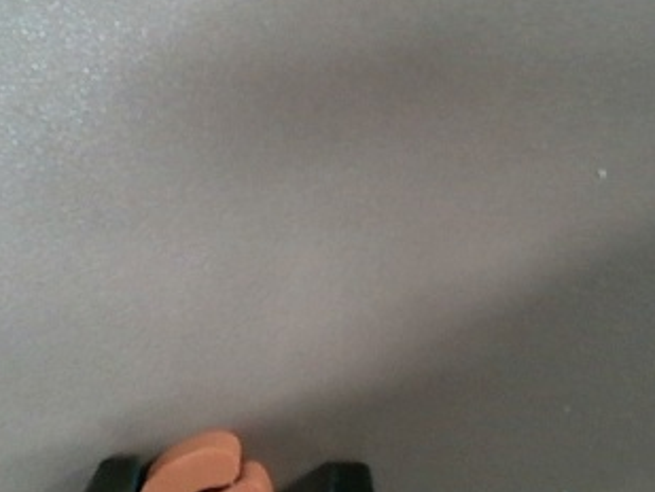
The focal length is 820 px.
What's the camera depth reading for the surface at (x=431, y=71)? I need it in cm.

14.0

depth of the surface at (x=562, y=353)
I need it in cm.

15.2

Determine the distance from the surface at (x=522, y=147) to the surface at (x=357, y=336). I need it in cm.

4.4

What's the range from the camera to the surface at (x=522, y=147)? I need it in cm.

14.4

